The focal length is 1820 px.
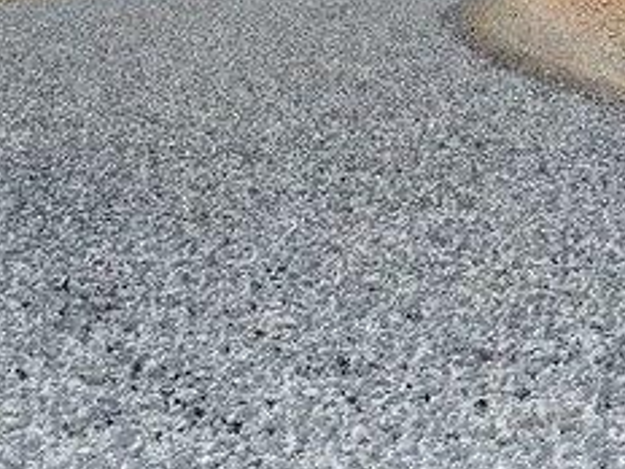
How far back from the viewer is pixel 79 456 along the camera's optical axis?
22.9ft

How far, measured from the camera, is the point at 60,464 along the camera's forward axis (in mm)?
6887

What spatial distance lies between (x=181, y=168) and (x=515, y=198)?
8.00 ft

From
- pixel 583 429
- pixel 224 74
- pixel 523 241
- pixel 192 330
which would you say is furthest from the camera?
pixel 224 74

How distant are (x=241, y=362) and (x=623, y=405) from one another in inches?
69.2

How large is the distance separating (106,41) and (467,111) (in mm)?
5957

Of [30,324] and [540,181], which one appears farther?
[540,181]

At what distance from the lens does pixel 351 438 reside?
23.3 feet

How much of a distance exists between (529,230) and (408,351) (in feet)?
8.07

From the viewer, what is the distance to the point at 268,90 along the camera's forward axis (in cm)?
1558

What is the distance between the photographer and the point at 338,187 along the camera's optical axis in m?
11.9

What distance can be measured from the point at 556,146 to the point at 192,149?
8.50ft

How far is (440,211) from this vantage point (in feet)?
36.6

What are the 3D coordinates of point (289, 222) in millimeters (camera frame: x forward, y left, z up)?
(10926, 136, 72)

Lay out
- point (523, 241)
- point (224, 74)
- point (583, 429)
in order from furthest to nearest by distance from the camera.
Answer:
point (224, 74)
point (523, 241)
point (583, 429)

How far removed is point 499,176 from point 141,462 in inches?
220

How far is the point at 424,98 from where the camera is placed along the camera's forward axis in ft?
48.9

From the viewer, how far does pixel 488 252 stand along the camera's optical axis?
400 inches

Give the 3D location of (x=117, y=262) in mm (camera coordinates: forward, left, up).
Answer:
(10049, 1070, -155)

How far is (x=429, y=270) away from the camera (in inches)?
384

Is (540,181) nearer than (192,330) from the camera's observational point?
No

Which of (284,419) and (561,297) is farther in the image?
(561,297)

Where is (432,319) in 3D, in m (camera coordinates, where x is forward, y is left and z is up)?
(8.82, -0.58, -0.41)
